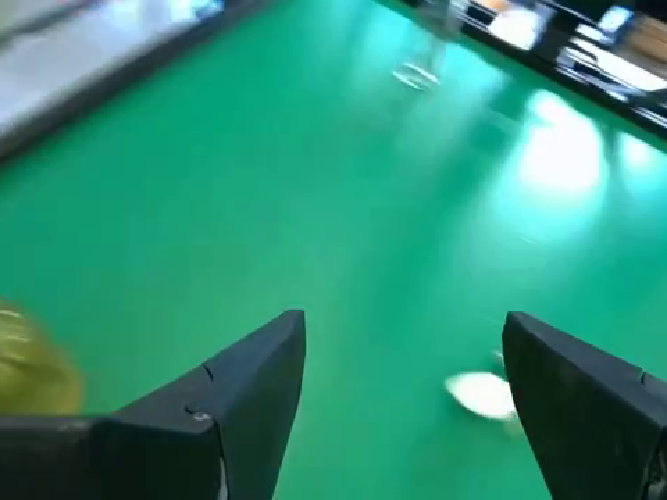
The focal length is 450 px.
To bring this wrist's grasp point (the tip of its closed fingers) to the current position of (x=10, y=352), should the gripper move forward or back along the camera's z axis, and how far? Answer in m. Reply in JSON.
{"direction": "forward", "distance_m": 0.145}

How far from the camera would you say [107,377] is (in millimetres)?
314

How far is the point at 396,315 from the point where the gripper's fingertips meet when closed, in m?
0.282

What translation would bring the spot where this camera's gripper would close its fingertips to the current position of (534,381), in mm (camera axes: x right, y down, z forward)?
(26, 6, -22)

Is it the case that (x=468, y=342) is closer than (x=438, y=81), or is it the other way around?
(x=468, y=342)

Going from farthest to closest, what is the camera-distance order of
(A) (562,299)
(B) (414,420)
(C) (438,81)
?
(C) (438,81), (A) (562,299), (B) (414,420)

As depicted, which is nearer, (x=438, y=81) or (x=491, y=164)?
(x=491, y=164)

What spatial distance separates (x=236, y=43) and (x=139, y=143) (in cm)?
19.6

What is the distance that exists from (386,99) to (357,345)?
0.321 meters

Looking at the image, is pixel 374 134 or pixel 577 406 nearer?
pixel 577 406

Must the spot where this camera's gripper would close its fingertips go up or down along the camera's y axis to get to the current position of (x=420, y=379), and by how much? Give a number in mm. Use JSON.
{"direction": "down", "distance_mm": 85}

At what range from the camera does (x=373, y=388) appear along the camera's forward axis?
0.348m

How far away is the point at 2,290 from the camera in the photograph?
331mm

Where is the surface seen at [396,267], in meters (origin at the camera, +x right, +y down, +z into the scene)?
(0.059, 0.016, 0.414)

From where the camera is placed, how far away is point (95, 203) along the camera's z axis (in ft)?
1.263

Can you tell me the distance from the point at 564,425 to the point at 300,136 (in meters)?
0.436

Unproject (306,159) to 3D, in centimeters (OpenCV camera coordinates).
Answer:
(-2.7, -9.3, 46.5)

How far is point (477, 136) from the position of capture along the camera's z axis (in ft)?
1.784

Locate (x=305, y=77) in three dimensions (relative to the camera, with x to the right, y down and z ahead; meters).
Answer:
(-0.033, -0.205, 0.535)

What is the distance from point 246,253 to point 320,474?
0.603 ft

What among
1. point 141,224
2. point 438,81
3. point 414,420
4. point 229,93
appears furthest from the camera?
point 438,81

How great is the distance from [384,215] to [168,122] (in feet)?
0.762

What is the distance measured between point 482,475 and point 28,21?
617 mm

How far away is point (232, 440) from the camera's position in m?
0.071

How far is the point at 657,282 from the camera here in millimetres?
474

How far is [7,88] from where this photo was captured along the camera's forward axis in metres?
0.432

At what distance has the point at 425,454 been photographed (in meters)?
0.329
